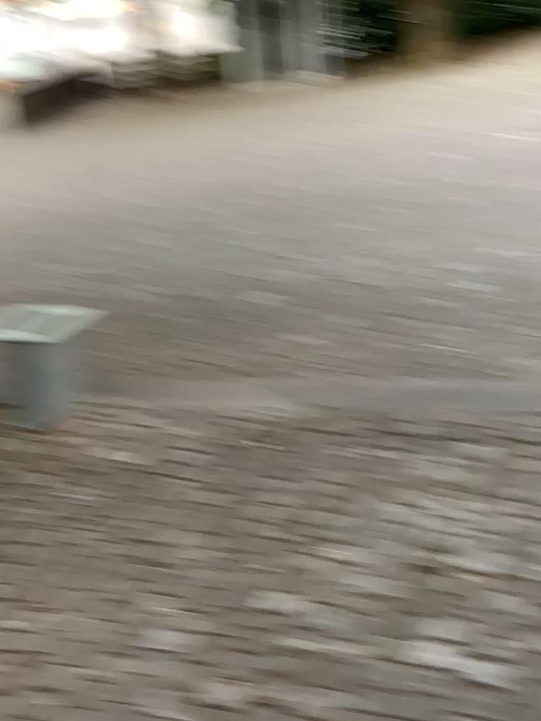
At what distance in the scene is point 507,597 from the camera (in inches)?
109

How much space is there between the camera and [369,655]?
2586 millimetres

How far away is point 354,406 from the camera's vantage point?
4136 millimetres

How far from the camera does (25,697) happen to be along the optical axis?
8.31ft

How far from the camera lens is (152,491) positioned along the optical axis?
359cm

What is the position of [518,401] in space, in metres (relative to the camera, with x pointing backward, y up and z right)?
(-4.01, -0.14, 0.86)

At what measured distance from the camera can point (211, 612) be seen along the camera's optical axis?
111 inches

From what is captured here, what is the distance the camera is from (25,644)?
9.05 feet

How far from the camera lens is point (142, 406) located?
436 cm

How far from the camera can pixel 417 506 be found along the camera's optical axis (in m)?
3.31

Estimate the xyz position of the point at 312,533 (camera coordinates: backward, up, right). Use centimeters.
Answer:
(-321, -49, 12)
